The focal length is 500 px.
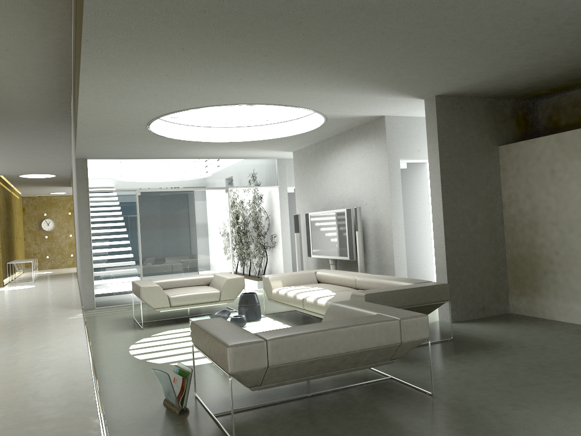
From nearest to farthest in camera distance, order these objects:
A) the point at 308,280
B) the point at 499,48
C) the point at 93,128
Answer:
1. the point at 499,48
2. the point at 93,128
3. the point at 308,280

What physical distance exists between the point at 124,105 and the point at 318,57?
2.40m

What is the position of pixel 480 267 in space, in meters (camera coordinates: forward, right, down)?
(6.15, 2.32, 0.61)

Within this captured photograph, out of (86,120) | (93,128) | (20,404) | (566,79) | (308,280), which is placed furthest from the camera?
(308,280)

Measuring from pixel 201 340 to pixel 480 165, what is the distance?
4.28m

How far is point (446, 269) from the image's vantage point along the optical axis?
595 centimetres

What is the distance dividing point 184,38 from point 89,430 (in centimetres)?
282

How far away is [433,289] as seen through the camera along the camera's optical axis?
505 cm

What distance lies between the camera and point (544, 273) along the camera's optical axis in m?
5.82

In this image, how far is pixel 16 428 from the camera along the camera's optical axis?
3404 millimetres

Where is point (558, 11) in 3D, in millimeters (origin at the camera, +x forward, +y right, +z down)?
(3670, 1951, -1509)

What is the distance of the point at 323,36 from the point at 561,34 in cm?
201

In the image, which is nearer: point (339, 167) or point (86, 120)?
point (86, 120)

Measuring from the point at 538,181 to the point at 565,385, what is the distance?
292 cm

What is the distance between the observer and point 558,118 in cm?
639

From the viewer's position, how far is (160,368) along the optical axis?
4.72 metres

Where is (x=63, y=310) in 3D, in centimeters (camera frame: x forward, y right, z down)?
(905, -409, 166)

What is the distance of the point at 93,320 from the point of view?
7.71 meters

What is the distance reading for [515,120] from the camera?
21.3 feet

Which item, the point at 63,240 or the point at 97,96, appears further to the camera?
the point at 63,240

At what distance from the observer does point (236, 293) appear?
7.26m

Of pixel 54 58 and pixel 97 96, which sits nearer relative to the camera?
pixel 97 96

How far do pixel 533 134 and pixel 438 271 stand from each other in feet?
7.51
